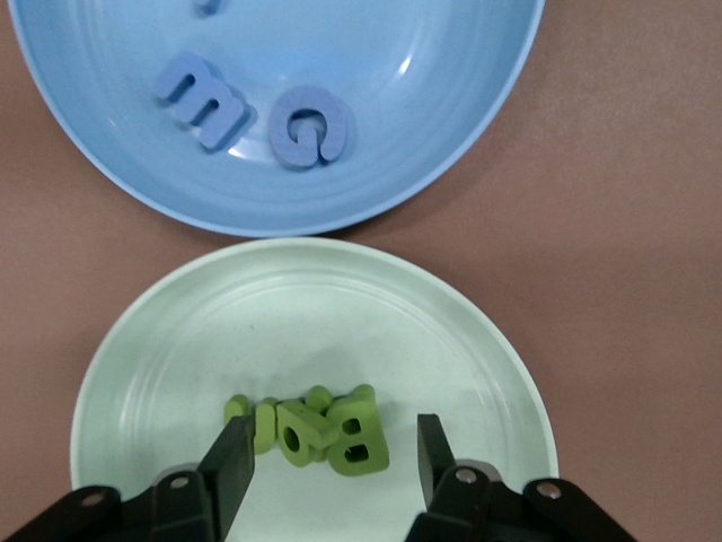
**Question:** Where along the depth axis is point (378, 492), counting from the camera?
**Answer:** 19.8 centimetres

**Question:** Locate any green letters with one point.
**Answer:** (316, 428)

